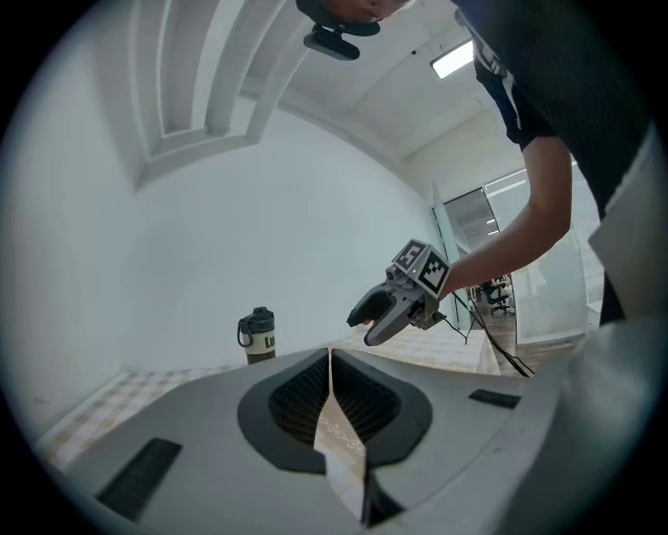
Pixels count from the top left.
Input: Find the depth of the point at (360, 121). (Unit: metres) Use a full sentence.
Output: The point at (360, 121) is at a depth of 1.696m.
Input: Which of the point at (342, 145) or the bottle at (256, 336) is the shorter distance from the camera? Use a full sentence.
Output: Between the point at (342, 145) and the bottle at (256, 336), the one more in the foreground is the bottle at (256, 336).
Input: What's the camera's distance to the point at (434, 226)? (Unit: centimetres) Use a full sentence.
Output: The point at (434, 226) appears at a camera distance of 225.8cm.
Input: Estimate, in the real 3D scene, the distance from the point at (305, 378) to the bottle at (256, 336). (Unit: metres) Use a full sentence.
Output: A straight line from the point at (305, 378) to the bottle at (256, 336) would be 0.327m long.
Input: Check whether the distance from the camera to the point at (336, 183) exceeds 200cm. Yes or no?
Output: no
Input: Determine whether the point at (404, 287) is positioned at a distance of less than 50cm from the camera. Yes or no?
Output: yes
